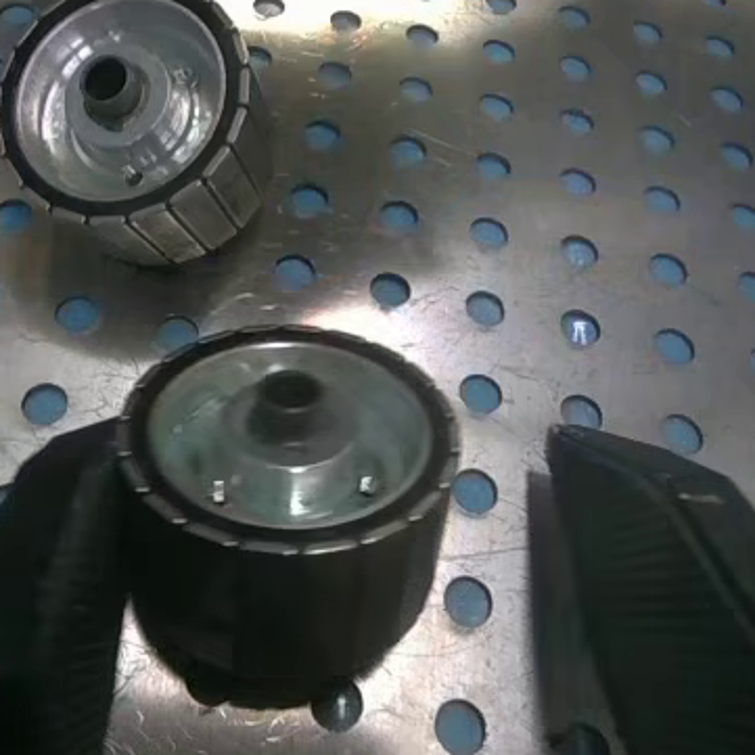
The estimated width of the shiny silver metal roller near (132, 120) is 1.6 inches.
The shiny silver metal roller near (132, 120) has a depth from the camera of 4.3 inches.
